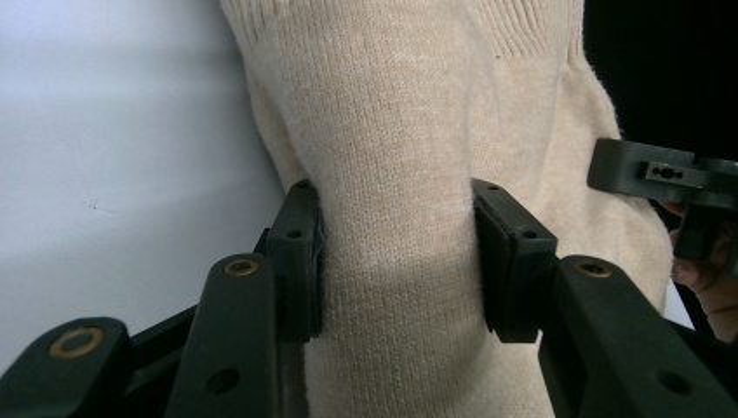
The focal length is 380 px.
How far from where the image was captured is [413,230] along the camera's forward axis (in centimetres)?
8.7

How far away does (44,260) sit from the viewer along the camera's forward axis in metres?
0.085

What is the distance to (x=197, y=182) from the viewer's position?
0.111m

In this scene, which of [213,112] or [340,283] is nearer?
[340,283]

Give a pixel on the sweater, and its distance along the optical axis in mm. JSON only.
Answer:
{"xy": [395, 235], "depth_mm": 87}

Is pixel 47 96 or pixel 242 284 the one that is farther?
pixel 47 96

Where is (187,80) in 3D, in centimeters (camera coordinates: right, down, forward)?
(-5.7, -4.0, 11.7)

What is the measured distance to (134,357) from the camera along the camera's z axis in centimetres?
6.2

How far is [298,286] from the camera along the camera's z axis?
8.0cm

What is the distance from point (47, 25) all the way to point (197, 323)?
0.314 feet

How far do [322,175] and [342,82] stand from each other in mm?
22

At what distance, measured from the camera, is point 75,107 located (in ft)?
0.319

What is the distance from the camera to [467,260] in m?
0.090

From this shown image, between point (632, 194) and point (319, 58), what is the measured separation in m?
0.161

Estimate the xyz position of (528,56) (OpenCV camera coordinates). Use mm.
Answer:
(66, -63, 156)

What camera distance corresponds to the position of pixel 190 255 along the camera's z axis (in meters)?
0.104

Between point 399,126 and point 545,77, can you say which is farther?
point 545,77

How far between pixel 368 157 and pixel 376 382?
0.052m
